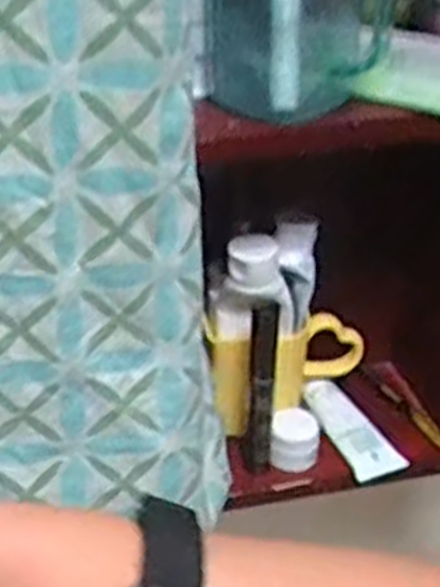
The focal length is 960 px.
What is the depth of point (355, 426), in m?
0.69
